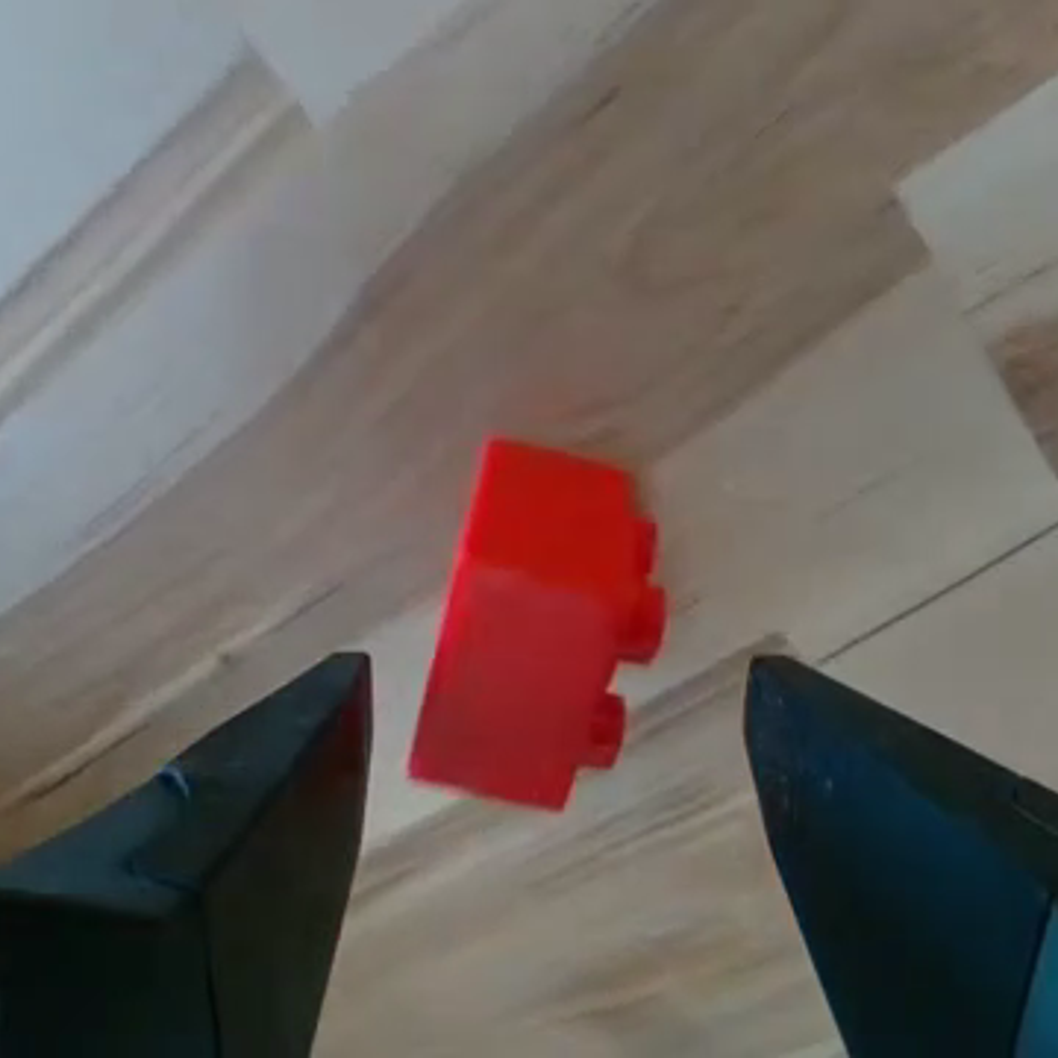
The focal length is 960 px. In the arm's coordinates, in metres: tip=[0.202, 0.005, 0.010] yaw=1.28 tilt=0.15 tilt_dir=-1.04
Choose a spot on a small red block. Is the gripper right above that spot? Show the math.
Small red block: pixel (536, 624)
Spot straight below the gripper: (576, 704)
Offset right in the image ≈ -0.005 m
Offset up in the image ≈ 0.012 m
Image right, in the arm's axes = (cos(yaw), sin(yaw)) = (cos(1.28), sin(1.28)) = (0.287, 0.958)
Image up, in the arm's axes = (-sin(yaw), cos(yaw)) = (-0.958, 0.287)
Move = offset right × image right + offset up × image up = -0.005 × (0.287, 0.958) + 0.012 × (-0.958, 0.287) = (-0.013, -0.001) m
New position = tip + move = (0.202, 0.005) + (-0.013, -0.001) = (0.189, 0.004) m
Distance to move = √((-0.013)² + (-0.001)²) = 0.013 m
Lined up (within 0.02 m)? 0.013 < 0.02, so yes
